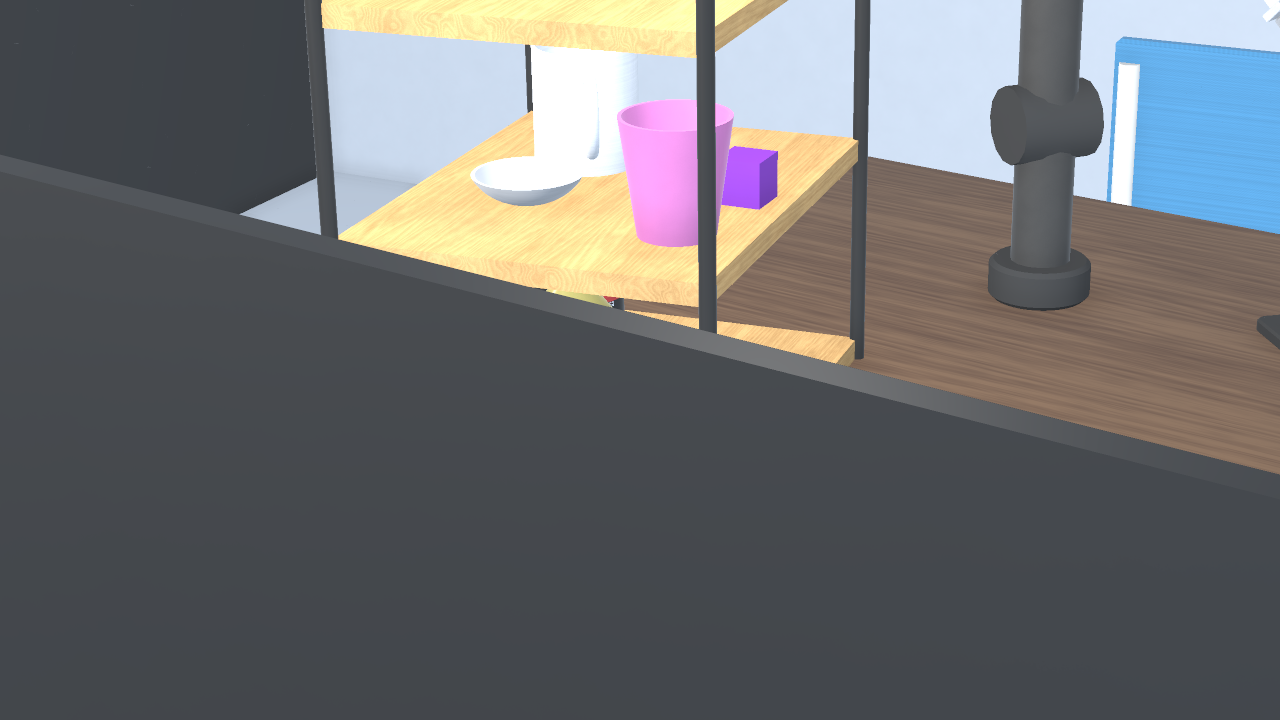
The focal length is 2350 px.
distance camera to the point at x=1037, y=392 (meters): 1.92
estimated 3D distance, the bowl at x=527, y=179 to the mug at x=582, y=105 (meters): 0.07
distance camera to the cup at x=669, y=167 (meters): 1.65
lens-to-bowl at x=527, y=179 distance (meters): 1.82
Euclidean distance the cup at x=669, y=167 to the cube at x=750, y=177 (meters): 0.12
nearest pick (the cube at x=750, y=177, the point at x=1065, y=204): cube at x=750, y=177
